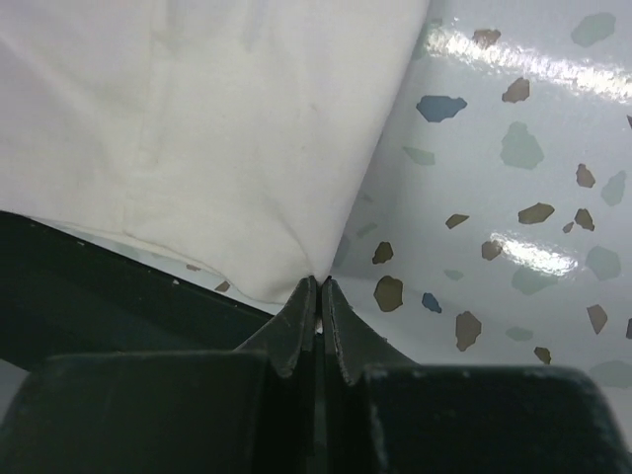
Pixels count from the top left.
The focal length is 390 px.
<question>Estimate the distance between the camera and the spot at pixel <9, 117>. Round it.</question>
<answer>0.22 m</answer>
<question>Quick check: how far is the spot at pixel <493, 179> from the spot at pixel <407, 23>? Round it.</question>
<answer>0.07 m</answer>
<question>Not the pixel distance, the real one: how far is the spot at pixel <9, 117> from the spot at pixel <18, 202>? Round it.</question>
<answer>0.05 m</answer>
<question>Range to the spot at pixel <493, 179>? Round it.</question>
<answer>0.16 m</answer>
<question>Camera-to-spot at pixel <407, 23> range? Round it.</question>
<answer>0.15 m</answer>
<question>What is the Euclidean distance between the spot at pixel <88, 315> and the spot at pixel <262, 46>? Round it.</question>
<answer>0.20 m</answer>
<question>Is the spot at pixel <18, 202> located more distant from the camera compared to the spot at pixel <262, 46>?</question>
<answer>yes</answer>
